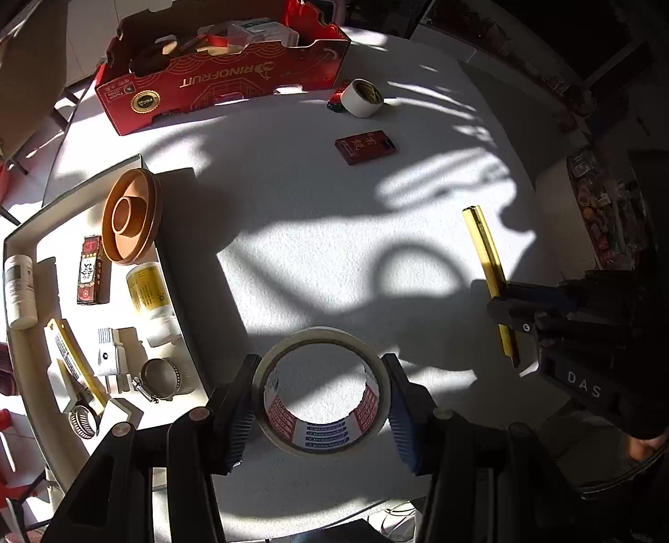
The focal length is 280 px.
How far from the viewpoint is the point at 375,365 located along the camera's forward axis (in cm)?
9.5

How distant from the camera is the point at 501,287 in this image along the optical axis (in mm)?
164

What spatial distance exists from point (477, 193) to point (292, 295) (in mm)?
292

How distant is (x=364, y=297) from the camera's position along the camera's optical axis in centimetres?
25.5

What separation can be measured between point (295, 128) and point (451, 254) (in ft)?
0.756

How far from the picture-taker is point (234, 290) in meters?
0.226

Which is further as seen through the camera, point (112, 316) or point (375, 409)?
point (112, 316)

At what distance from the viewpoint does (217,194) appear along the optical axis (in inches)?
9.62

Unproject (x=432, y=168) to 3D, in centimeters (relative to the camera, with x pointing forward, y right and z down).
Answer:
(32.7, 12.9, -13.6)

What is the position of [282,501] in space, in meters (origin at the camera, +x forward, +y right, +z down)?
(0.183, -0.044, 0.209)

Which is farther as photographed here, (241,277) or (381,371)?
(241,277)

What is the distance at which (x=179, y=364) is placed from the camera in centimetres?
19.3

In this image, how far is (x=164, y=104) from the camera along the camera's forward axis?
22.7cm

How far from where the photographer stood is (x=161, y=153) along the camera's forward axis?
0.240 meters

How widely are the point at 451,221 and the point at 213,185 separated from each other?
10.63 inches

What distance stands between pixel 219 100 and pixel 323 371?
1.070ft

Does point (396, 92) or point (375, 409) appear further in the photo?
point (396, 92)

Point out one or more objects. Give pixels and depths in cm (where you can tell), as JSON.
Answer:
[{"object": "red carton", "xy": [220, 80], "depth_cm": 23.7}, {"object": "white tray", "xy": [23, 237]}, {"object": "tape roll", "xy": [323, 389], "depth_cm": 22.3}]
